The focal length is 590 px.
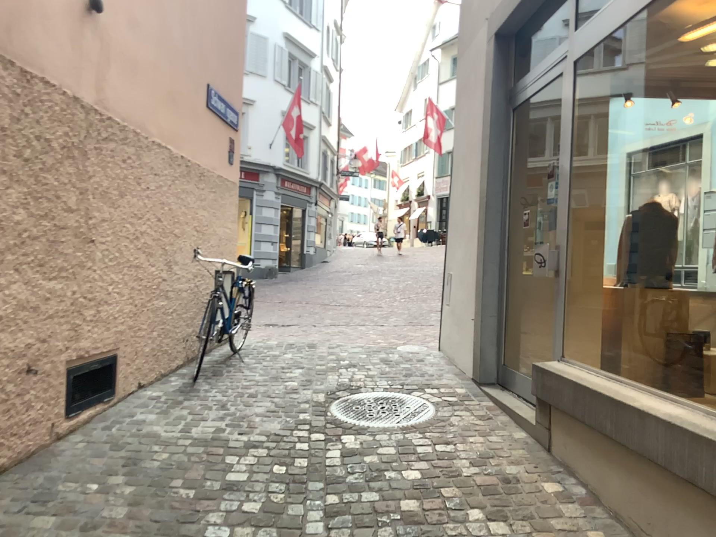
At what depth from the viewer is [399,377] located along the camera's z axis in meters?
4.96

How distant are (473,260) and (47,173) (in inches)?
122

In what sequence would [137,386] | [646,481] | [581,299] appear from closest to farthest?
1. [646,481]
2. [137,386]
3. [581,299]

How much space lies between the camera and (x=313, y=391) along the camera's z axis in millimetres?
4551

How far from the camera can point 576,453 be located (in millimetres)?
2838

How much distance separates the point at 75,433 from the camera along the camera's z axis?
342 cm

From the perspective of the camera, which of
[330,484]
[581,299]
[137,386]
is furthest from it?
[581,299]

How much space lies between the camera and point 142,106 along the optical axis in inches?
164

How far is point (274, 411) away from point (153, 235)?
160cm

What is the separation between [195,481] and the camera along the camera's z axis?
114 inches

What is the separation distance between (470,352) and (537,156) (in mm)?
1636

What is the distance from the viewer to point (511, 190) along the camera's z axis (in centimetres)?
454

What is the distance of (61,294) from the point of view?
3230 mm

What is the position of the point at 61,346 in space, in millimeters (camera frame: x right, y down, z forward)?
(-1588, 427, 3244)

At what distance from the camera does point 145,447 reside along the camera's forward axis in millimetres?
3281

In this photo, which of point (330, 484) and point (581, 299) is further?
point (581, 299)

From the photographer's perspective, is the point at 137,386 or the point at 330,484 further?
the point at 137,386

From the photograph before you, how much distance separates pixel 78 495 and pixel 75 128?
195 centimetres

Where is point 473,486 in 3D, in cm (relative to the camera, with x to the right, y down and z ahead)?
(58, 105, 285)

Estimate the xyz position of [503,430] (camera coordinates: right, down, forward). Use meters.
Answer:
(0.92, 0.98, 3.61)

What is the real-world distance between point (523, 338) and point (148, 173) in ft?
10.1

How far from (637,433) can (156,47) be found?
3.98 m

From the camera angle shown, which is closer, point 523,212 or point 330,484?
point 330,484
